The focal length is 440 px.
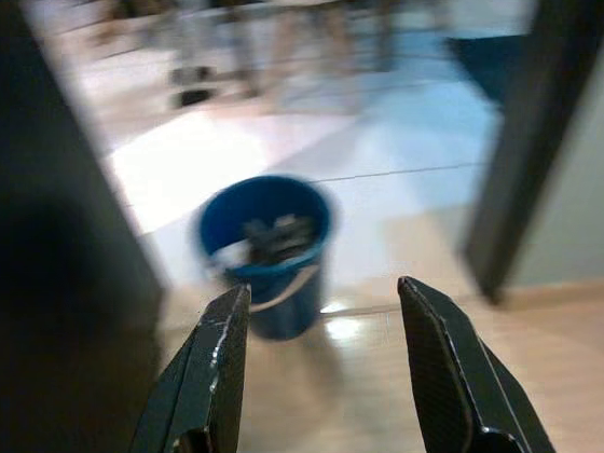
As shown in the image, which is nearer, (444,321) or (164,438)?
(164,438)

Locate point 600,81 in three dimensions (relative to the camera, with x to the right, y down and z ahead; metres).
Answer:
(0.406, -0.198, 0.603)

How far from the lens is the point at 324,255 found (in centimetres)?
83.8

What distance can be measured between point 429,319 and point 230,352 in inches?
1.61

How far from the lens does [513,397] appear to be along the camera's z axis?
0.07m

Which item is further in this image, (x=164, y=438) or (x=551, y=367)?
(x=551, y=367)

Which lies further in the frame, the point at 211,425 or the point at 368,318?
the point at 368,318

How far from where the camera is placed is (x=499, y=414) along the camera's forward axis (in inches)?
2.72

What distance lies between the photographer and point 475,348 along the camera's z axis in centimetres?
8.1

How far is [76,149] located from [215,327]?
2.485ft

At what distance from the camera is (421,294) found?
0.10m

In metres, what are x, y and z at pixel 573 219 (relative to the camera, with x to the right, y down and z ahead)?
(0.500, -0.013, 0.817)

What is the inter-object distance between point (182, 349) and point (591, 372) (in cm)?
103.6

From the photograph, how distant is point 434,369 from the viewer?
3.28 inches

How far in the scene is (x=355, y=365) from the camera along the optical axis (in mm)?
933

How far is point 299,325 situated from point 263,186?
31.4 cm

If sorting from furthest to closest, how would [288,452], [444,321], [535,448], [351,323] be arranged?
[351,323] > [288,452] > [444,321] > [535,448]

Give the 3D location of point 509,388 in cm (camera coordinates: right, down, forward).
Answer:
(3.5, 2.7, 7.4)

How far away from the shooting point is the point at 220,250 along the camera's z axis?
0.95 metres

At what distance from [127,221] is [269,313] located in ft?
1.13

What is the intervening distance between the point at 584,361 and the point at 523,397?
1017mm

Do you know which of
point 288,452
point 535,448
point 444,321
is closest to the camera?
point 535,448

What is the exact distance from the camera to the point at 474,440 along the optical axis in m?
0.07
